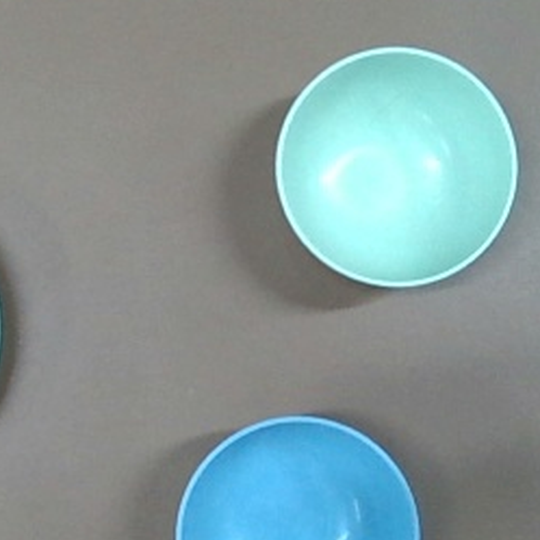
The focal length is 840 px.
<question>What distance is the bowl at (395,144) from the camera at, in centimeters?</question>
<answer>50.6</answer>
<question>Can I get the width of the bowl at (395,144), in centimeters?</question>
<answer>13.5</answer>
